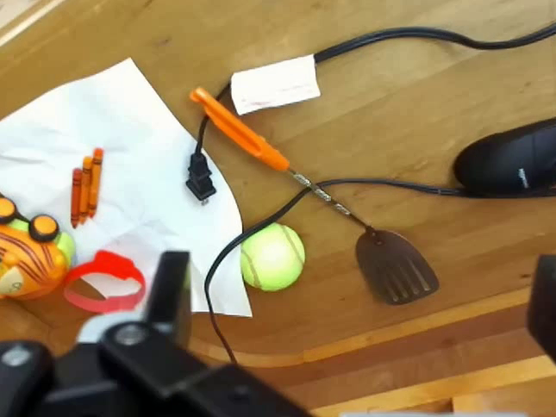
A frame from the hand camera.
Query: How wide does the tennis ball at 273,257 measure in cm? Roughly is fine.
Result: Roughly 6 cm.
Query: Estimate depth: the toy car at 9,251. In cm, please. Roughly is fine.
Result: About 61 cm from the camera.
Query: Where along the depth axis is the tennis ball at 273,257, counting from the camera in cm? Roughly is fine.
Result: 57 cm, roughly.
